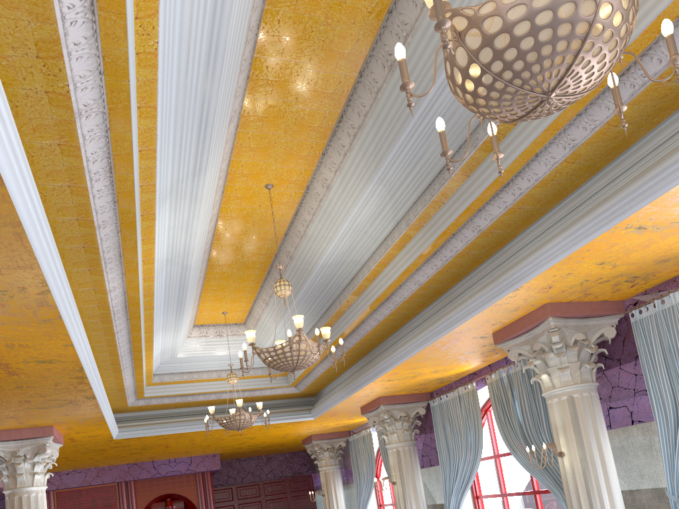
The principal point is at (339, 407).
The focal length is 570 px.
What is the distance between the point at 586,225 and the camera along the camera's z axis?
4451 millimetres

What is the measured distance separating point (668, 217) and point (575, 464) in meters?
2.86

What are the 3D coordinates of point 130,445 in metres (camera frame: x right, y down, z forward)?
(-4.42, 0.82, 12.01)

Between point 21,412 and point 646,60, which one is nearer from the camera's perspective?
point 646,60

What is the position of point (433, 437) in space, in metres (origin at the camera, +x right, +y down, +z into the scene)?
(1.82, 0.58, 10.92)

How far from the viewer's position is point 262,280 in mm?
8671

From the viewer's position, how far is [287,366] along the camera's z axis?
5.71 meters

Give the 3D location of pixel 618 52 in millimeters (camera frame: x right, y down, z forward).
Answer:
(1001, -1275, 2039)

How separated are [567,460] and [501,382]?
2375mm

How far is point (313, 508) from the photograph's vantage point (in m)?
18.9

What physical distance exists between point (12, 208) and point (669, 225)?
4.56 m

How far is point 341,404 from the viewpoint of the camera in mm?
10758

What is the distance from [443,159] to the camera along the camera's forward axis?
16.3ft

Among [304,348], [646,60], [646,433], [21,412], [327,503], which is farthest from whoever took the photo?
[327,503]

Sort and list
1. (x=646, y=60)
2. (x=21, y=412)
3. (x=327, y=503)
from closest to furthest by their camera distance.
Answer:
1. (x=646, y=60)
2. (x=21, y=412)
3. (x=327, y=503)

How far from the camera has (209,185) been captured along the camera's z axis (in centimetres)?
531

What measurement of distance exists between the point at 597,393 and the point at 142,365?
6.25m

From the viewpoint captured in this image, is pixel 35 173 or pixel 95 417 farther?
pixel 95 417

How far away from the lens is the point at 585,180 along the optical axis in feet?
15.4

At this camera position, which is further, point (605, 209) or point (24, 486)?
point (24, 486)

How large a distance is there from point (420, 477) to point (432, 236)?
19.7ft

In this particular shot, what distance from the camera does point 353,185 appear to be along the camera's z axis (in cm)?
568

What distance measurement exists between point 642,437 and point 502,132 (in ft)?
12.5
